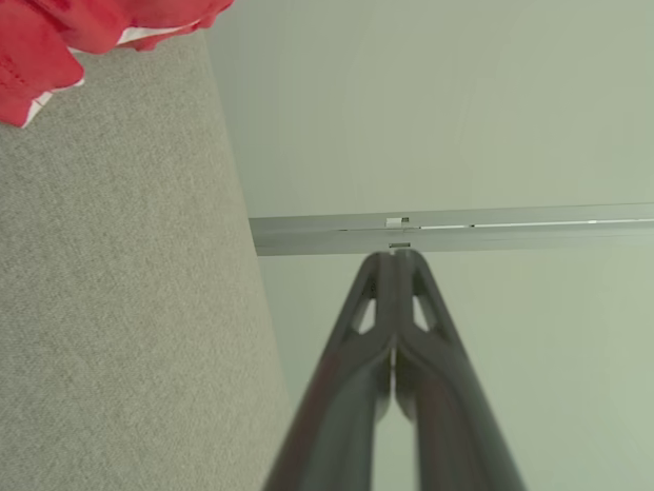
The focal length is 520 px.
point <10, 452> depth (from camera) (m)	0.189
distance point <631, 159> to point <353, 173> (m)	0.394
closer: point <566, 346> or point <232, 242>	point <232, 242>
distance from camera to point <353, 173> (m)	0.767
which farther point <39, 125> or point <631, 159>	point <631, 159>
